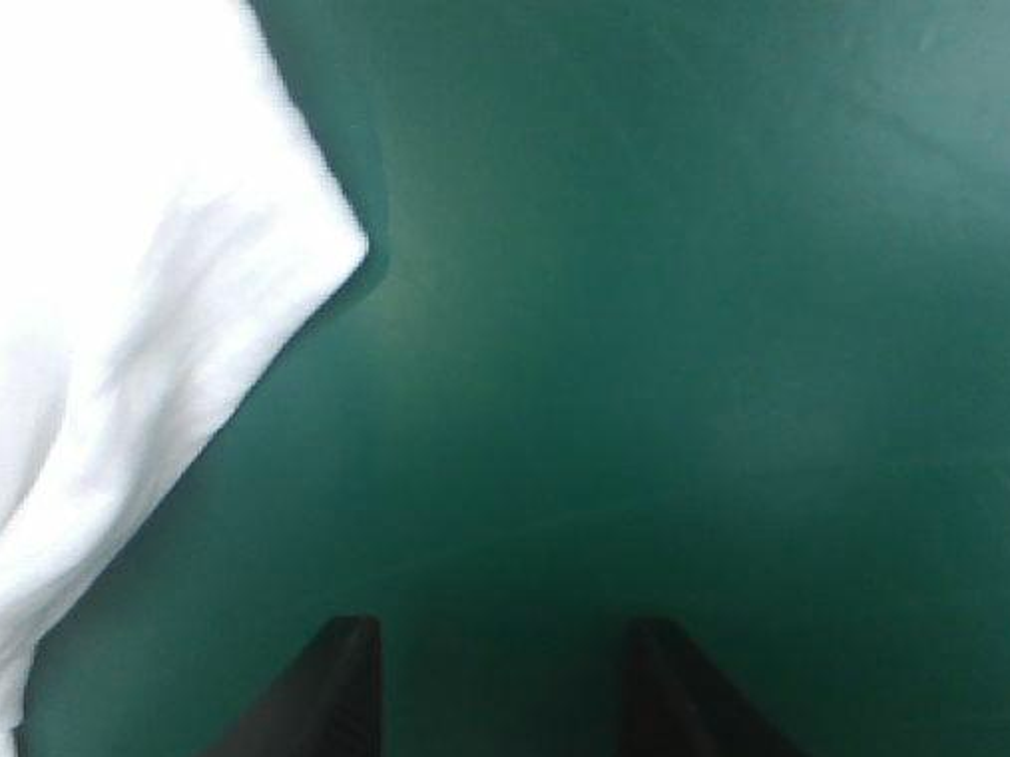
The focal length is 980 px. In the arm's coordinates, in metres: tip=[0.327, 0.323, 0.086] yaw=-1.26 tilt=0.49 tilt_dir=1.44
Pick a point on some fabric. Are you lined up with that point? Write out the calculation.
Fabric: at (102, 210)
Going straight down, the gripper lands at: (502, 690)
Offset right in the image ≈ -0.045 m
Offset up in the image ≈ 0.057 m
Image right, in the arm's axes = (cos(yaw), sin(yaw)) = (cos(-1.26), sin(-1.26)) = (0.306, -0.952)
Image up, in the arm's axes = (-sin(yaw), cos(yaw)) = (0.952, 0.306)
Move = offset right · image right + offset up · image up = -0.045 · (0.306, -0.952) + 0.057 · (0.952, 0.306) = (0.040, 0.060) m
New position = tip + move = (0.327, 0.323) + (0.040, 0.060) = (0.367, 0.383) m
Distance to move = √(0.040² + 0.060²) = 0.072 m
Lined up (within 0.02 m)? 0.072 ≥ 0.02, so no
